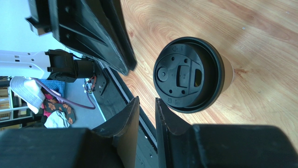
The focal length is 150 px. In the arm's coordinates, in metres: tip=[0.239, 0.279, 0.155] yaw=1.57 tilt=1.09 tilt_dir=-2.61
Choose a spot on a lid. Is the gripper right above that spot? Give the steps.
Lid: pixel (188, 74)
Spot straight below the gripper: (169, 97)
Offset right in the picture ≈ 0.025 m
Offset up in the picture ≈ 0.026 m
Picture right, in the arm's axes = (cos(yaw), sin(yaw)) = (cos(1.57), sin(1.57)) = (0.001, 1.000)
Picture up, in the arm's axes = (-sin(yaw), cos(yaw)) = (-1.000, 0.001)
Move = offset right × picture right + offset up × picture up = 0.025 × (0.001, 1.000) + 0.026 × (-1.000, 0.001) = (-0.026, 0.025) m
Goal = tip + move = (0.239, 0.279) + (-0.026, 0.025) = (0.213, 0.304) m
Length of the move = √((-0.026)² + 0.025²) = 0.036 m
Lined up (within 0.02 m)? 0.036 ≥ 0.02, so no
